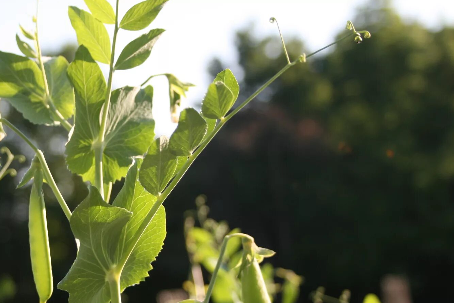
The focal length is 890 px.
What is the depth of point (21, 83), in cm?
48.5
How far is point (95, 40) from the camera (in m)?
0.47
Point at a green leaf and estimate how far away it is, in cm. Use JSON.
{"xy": [113, 245], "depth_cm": 42.2}
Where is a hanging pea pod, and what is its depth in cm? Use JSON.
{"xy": [40, 239], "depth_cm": 43.9}
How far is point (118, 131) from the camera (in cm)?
46.9
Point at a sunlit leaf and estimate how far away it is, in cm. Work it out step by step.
Location: (91, 33)
Opposite edges: (72, 6), (109, 61)
Span in the image = √((109 - 72)² + (61 - 6)²) = 66 px
Physical span ≈ 3.5 cm
Distance from the camera = focal length · physical span / span in the image = 890 · 3.5 / 66 = 47.2 cm
